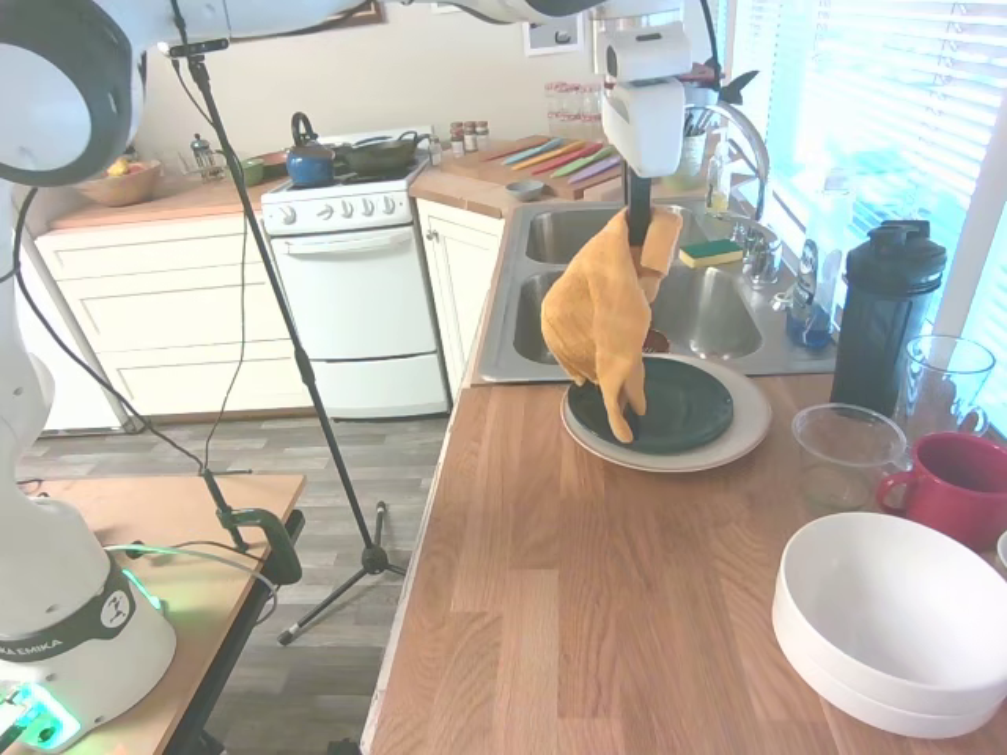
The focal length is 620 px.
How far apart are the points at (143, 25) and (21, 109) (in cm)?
10.6
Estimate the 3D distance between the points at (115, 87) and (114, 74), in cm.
0.7
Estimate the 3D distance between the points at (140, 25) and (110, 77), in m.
0.06
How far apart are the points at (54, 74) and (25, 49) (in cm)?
1.6
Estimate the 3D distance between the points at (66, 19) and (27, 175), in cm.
9.4
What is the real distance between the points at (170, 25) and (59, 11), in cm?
7.4
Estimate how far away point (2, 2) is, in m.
0.34
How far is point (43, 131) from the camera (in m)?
0.36
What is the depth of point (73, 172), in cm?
38.6
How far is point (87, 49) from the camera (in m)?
0.36
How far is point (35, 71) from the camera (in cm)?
34.9
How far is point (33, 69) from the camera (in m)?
0.35
